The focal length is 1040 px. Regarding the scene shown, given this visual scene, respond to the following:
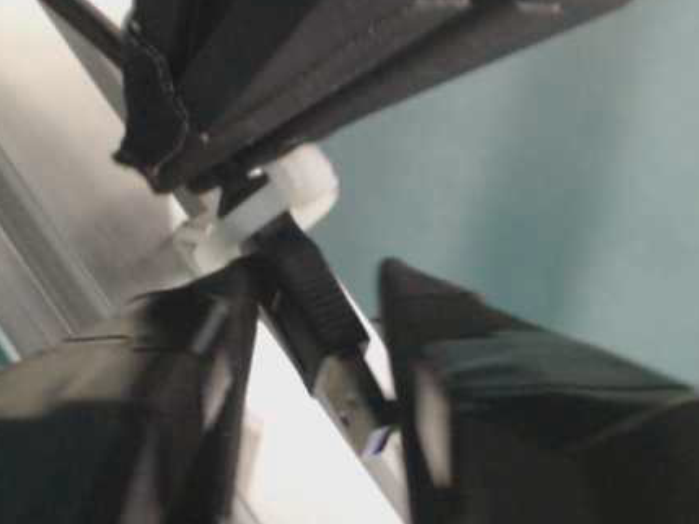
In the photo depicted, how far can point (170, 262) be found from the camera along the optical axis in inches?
7.26

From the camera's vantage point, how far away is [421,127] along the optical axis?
0.244m

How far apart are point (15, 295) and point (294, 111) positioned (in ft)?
0.213

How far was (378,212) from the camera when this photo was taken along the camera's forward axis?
0.233 metres

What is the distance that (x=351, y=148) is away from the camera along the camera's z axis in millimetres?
235

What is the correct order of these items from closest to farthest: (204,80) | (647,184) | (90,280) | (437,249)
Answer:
(204,80), (90,280), (437,249), (647,184)

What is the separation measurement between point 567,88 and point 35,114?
0.140 meters

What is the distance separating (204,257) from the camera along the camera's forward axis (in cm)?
17.9

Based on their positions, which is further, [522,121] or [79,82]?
[522,121]

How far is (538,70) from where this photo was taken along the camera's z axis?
264mm

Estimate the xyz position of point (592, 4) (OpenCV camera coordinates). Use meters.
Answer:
(0.032, -0.034, 0.135)

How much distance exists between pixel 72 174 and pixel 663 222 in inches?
6.02

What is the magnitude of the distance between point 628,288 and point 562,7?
0.441 feet

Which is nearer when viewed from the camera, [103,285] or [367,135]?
[103,285]

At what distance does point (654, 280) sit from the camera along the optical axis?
25.8cm

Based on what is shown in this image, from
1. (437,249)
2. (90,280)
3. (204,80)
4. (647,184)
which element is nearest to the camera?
(204,80)

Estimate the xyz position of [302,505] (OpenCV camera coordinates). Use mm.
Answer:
(-8, 42, 180)

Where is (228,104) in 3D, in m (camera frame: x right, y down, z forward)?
(-0.015, -0.020, 0.128)

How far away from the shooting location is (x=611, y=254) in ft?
0.837

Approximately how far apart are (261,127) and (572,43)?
0.154 m

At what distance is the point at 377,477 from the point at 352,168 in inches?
2.98

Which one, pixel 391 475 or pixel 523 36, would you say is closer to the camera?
pixel 523 36

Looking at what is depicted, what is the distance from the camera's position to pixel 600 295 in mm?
250
